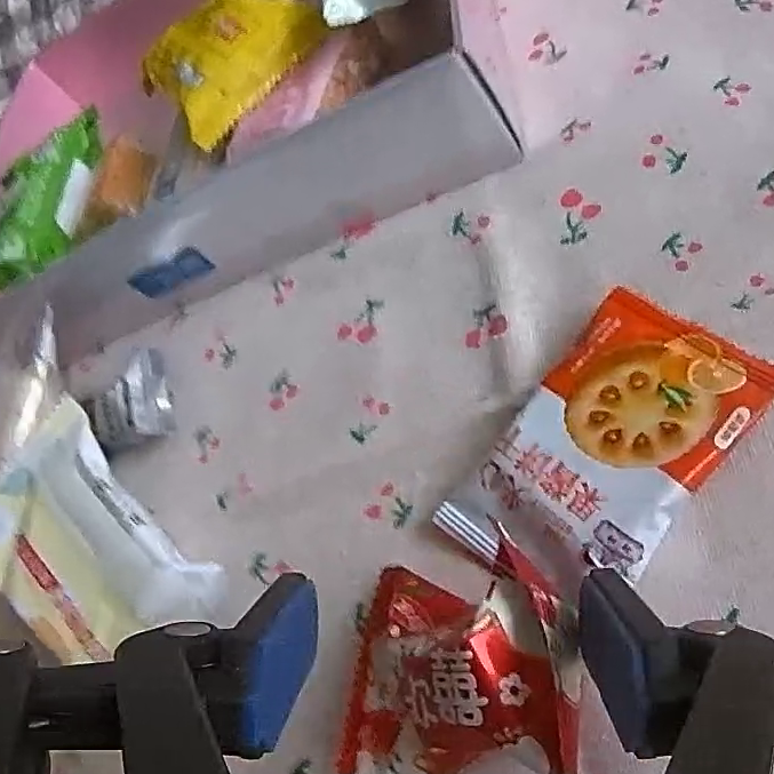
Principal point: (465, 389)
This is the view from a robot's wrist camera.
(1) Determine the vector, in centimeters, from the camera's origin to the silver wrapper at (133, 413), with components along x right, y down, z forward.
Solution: (-10.1, 0.9, 26.0)
